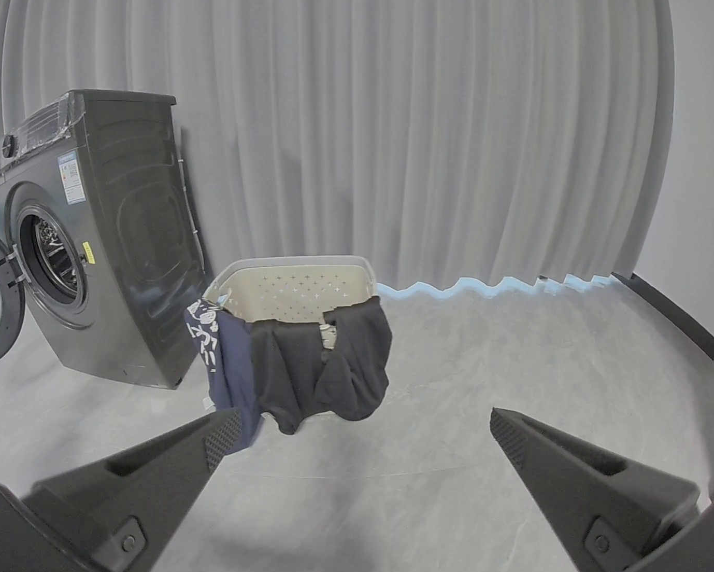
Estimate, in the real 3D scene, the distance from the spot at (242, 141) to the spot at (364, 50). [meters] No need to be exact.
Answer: 0.52
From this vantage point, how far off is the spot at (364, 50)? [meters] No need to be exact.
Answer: 0.70
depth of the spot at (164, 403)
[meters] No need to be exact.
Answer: 0.68
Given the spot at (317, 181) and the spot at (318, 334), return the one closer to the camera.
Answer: spot at (318, 334)
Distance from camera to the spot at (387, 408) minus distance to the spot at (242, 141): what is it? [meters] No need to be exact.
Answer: -0.13
